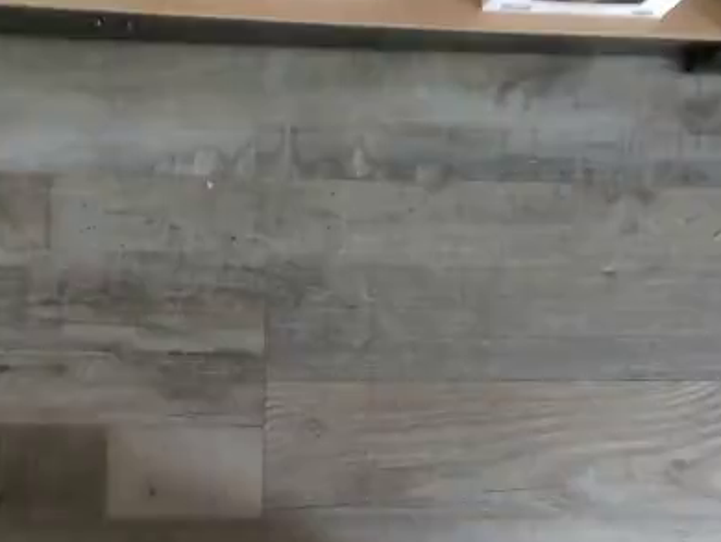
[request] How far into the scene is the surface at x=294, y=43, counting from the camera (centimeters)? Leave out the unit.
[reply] 80.2
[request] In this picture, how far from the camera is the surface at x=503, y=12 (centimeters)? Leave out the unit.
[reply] 74.1
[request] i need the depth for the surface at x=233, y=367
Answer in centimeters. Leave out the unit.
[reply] 77.6
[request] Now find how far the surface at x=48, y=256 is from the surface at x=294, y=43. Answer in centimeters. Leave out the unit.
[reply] 23.0
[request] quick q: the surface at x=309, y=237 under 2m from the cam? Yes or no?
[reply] yes
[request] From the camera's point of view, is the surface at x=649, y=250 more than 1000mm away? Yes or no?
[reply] no
